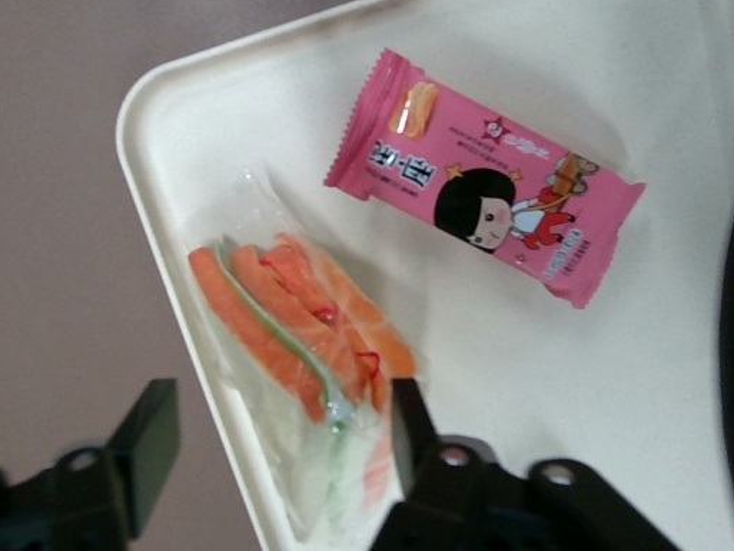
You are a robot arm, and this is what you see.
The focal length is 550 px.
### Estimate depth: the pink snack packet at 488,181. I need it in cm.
20.6 centimeters from the camera.

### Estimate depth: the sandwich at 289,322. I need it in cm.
23.1 centimeters from the camera.

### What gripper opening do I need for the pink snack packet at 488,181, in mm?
About 47 millimeters.

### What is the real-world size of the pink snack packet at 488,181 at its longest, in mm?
It comes to about 113 millimeters.

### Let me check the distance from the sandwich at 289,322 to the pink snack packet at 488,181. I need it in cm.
I get 9.9 centimeters.

